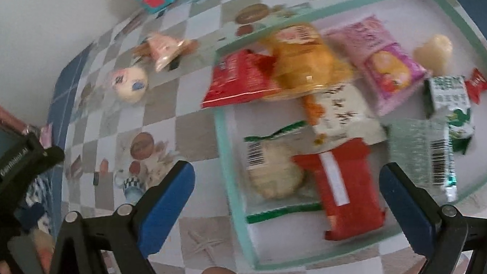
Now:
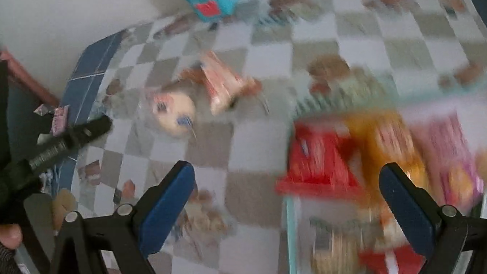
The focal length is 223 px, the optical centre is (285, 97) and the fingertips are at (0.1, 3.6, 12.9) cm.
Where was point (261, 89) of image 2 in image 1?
[198, 45]
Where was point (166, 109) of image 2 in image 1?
[122, 79]
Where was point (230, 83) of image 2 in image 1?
[171, 45]
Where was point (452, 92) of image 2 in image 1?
out of view
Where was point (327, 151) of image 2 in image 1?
[239, 62]
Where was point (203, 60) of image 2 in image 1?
[150, 35]
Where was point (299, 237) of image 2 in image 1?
[238, 159]
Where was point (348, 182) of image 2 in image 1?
[261, 83]
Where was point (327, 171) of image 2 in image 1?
[239, 77]
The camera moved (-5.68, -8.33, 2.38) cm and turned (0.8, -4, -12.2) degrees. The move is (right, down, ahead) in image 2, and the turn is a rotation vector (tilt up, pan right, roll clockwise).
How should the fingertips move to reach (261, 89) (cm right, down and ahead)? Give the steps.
Same point in image 1: (198, 45)
Lens distortion: too large to triangulate
Depth ≈ 28.8 cm
Right of the camera = (x - centre x) * depth / focal length = (261 - 285) * 28.8 / 223 = -3.1 cm
Down from the camera = (y - centre y) * depth / focal length = (89 - 97) * 28.8 / 223 = -1.0 cm
Offset = (right, down, depth) - fingertips = (-3.1, -1.0, 28.8) - (0.1, 3.6, 12.9) = (-3.2, -4.6, 15.9) cm
Is that point where the fingertips would close? no
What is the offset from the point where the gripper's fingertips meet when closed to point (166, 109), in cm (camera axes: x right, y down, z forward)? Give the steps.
Same point in image 1: (122, 79)
Lens distortion: too large to triangulate
Depth ≈ 25.1 cm
Right of the camera ≈ -14.9 cm
Down from the camera ≈ 1.5 cm
Offset = (right, down, depth) - fingertips = (-14.9, 1.5, 25.1) - (0.1, 3.6, 12.9) = (-15.0, -2.1, 12.2) cm
Is that point where the fingertips would close? no
